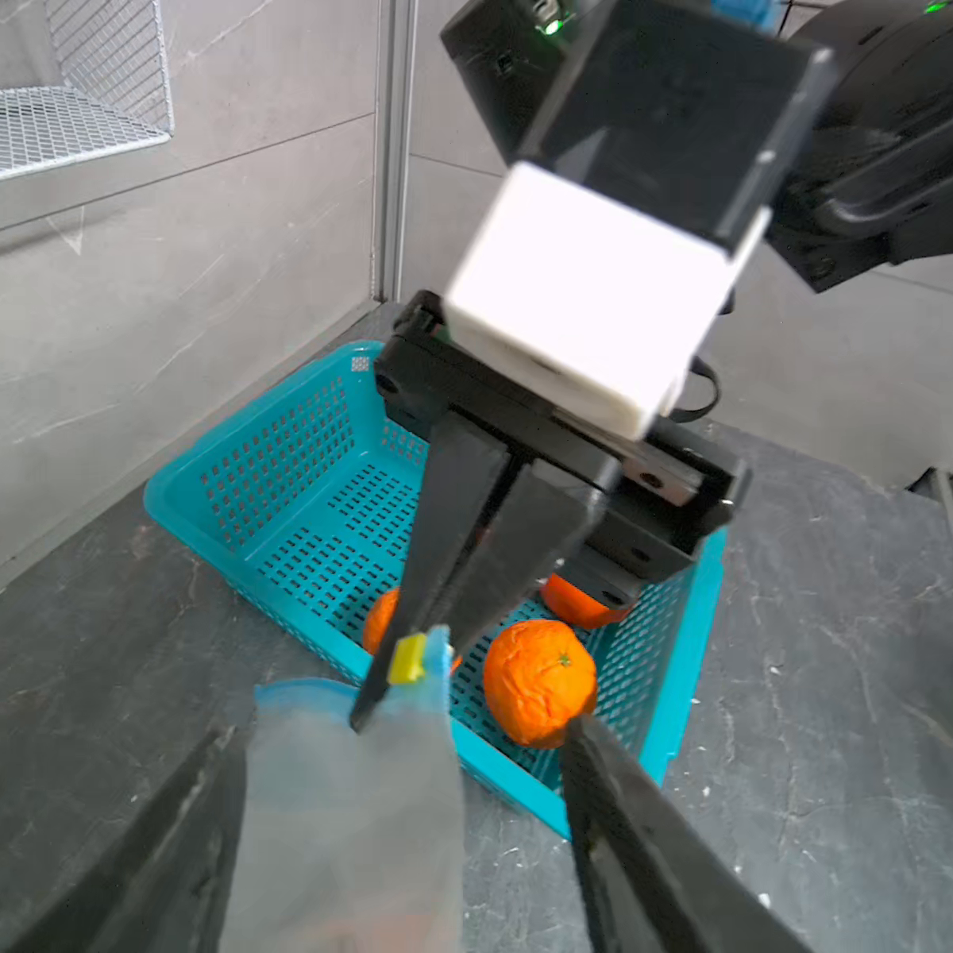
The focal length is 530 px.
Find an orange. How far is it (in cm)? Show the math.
Location: (541, 669)
Edges: (492, 715), (585, 650)
Size in pixels = √((585 − 492)² + (715 − 650)²) = 113 px
True size ≈ 7.0 cm
Depth = focal length × true size / size in pixels = 530 × 7.0 / 113 = 32.8 cm
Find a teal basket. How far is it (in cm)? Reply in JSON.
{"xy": [287, 498], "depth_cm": 48.3}
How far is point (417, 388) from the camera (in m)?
0.152
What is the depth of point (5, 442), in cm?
42.6
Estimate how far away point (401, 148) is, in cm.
72.0
